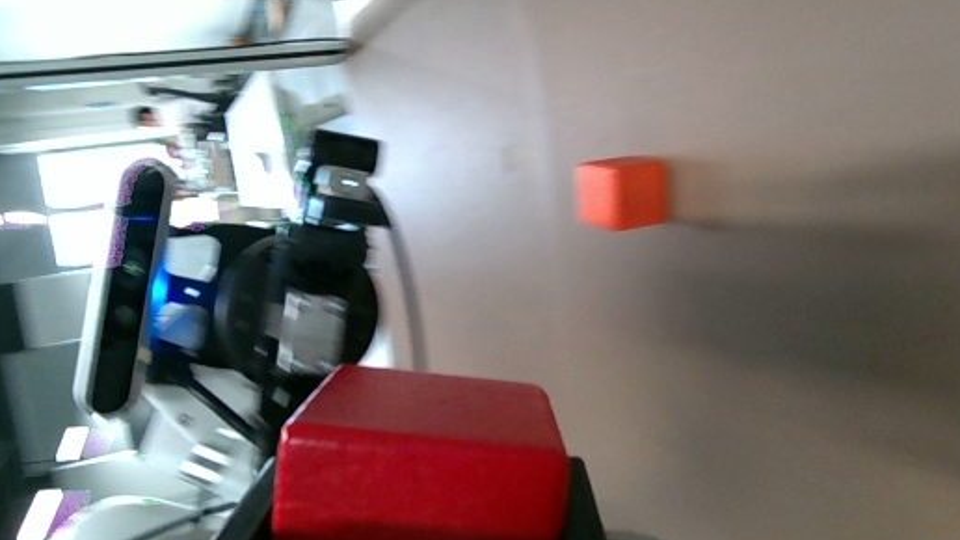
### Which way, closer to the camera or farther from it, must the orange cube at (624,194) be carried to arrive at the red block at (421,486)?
closer

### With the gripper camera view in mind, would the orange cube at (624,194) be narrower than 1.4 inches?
no

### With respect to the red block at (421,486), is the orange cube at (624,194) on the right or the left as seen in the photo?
right

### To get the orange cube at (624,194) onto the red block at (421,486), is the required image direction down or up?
down

